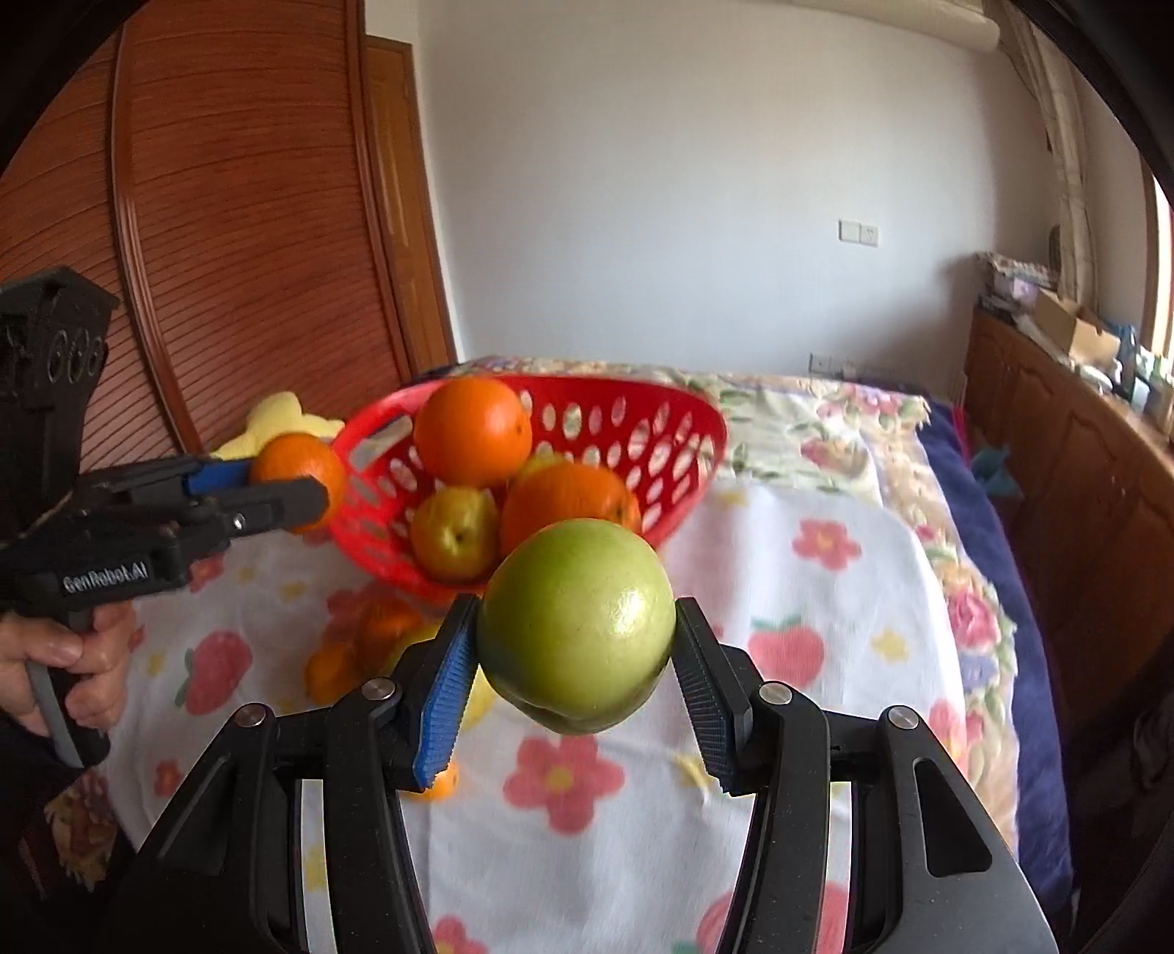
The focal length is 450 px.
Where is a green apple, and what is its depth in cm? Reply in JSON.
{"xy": [577, 621], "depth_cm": 9.2}
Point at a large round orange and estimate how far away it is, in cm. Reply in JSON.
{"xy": [470, 432], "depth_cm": 27.4}
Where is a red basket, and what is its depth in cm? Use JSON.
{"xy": [658, 435], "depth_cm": 31.1}
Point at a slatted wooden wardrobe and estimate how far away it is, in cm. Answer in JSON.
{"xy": [234, 256], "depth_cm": 66.0}
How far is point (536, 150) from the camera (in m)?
1.587
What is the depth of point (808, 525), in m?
0.310
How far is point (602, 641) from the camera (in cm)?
9.1
